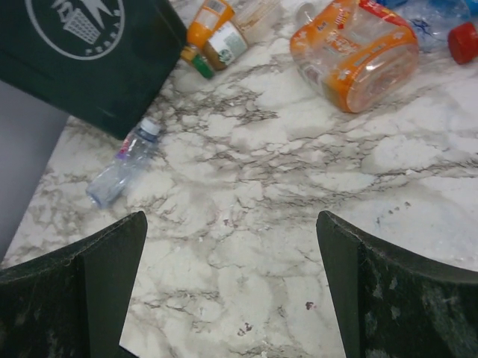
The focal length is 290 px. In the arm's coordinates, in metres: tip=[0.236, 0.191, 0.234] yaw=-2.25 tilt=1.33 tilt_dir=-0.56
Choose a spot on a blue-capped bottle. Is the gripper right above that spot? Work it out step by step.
Blue-capped bottle: at (138, 147)
Going straight down, the gripper lands at: (323, 271)
Gap right in the image ≈ -0.284 m
Gap up in the image ≈ 0.222 m
Image right, in the arm's axes = (cos(yaw), sin(yaw)) = (cos(-2.25), sin(-2.25)) = (-0.628, -0.778)
Image up, in the arm's axes = (-sin(yaw), cos(yaw)) = (0.778, -0.628)
Move = gap right × image right + gap up × image up = -0.284 × (-0.628, -0.778) + 0.222 × (0.778, -0.628) = (0.351, 0.082) m
Goal = tip + move = (0.236, 0.191) + (0.351, 0.082) = (0.587, 0.273) m
Distance to move = √(0.351² + 0.082²) = 0.360 m
Lined up (within 0.02 m)? 0.360 ≥ 0.02, so no
